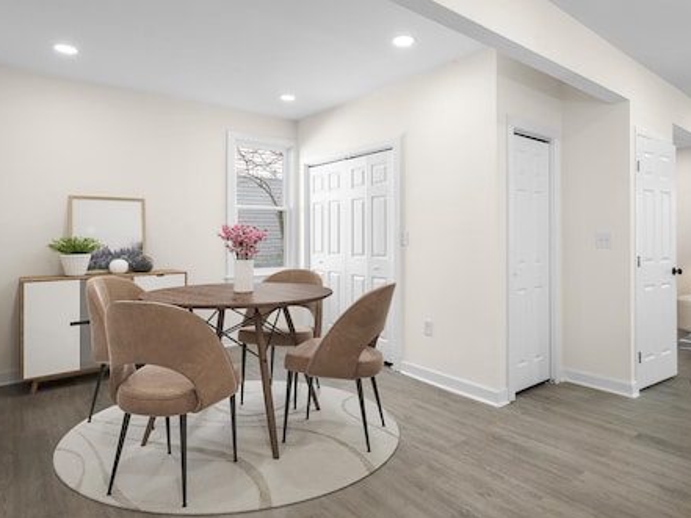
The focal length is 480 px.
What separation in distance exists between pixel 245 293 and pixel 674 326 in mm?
3628

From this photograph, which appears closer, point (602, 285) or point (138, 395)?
point (138, 395)

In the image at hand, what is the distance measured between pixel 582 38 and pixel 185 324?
9.64ft

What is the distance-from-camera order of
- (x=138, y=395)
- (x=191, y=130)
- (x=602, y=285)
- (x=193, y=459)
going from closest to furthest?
(x=138, y=395) → (x=193, y=459) → (x=602, y=285) → (x=191, y=130)

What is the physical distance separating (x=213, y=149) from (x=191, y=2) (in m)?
2.19

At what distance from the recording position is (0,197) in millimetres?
3827

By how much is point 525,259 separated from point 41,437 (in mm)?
3382

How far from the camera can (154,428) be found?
2.89 meters

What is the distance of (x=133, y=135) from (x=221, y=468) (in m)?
3.29

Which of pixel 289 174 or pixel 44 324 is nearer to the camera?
pixel 44 324

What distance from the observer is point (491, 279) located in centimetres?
333

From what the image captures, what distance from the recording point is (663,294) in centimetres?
388

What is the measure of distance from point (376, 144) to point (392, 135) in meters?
0.19

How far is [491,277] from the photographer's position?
10.9 ft

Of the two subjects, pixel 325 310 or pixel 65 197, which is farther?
pixel 325 310

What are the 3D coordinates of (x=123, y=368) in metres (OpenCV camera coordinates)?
(-1.08, 0.54, 2.36)

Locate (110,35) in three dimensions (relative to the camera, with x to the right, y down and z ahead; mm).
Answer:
(-1579, -1510, 3258)

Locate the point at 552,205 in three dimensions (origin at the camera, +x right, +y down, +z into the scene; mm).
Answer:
(1679, -432, 3810)

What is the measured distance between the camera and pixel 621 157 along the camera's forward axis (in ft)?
11.5

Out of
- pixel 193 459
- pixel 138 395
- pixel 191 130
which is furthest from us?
pixel 191 130

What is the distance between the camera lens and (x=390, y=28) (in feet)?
10.1

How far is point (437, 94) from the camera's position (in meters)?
3.72

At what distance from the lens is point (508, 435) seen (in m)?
2.77
